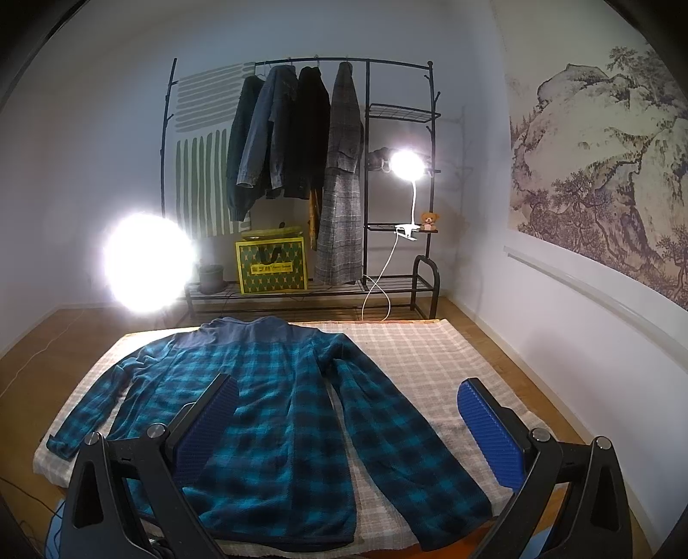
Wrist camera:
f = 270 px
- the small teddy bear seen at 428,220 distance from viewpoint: 126 cm
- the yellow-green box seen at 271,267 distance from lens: 123 cm
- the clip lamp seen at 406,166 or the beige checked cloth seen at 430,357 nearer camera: The beige checked cloth
